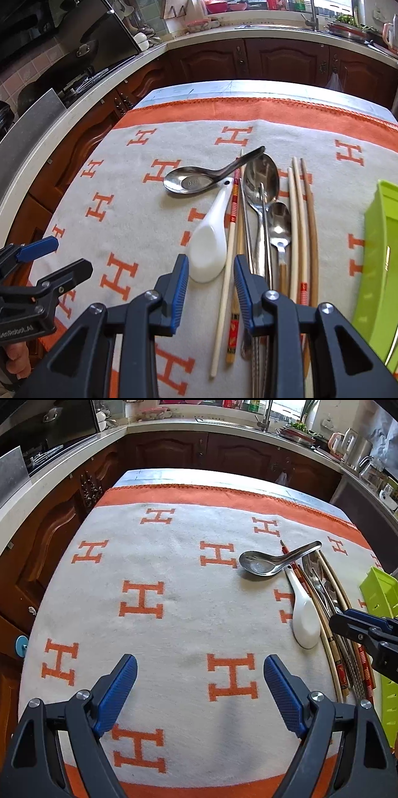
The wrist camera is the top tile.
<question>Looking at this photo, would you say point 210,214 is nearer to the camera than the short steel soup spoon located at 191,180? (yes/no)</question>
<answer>Yes</answer>
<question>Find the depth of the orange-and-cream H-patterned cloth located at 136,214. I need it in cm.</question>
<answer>22.6 centimetres</answer>
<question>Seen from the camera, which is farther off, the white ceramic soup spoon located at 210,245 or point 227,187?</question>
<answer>Point 227,187</answer>
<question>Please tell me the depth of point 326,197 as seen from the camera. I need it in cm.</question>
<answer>17.2 centimetres</answer>
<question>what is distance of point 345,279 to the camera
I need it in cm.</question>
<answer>12.1 centimetres</answer>
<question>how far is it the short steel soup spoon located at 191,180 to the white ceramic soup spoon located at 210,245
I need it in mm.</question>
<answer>92 millimetres</answer>
